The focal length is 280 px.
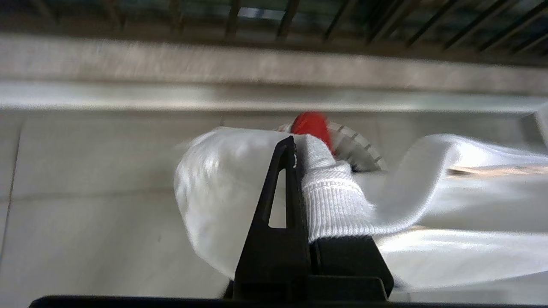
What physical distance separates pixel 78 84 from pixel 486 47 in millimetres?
1196

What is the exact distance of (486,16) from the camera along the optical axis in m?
0.721

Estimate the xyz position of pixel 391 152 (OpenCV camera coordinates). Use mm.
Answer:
(475, -23, 1127)

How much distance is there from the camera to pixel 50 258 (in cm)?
75.6

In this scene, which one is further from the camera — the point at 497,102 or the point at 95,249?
the point at 497,102

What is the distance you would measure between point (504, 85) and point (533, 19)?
269mm

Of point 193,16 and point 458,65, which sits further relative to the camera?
point 458,65

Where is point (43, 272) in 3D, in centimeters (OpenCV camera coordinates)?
(-62.5, 30.9, 74.4)

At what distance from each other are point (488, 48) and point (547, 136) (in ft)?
2.373

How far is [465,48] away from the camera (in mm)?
886

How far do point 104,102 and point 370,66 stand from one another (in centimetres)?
81.3

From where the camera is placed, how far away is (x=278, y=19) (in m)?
0.748

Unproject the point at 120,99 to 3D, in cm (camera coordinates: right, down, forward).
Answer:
(-45.7, -17.6, 81.8)

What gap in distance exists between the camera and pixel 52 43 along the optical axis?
65.5cm

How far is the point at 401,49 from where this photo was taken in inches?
32.64

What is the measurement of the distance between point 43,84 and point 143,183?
0.364m

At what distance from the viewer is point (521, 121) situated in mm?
1333

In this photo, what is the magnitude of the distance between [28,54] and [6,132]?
1.067 ft

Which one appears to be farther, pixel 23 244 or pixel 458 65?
pixel 458 65

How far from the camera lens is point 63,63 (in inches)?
25.76

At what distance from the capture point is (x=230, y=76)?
745 millimetres
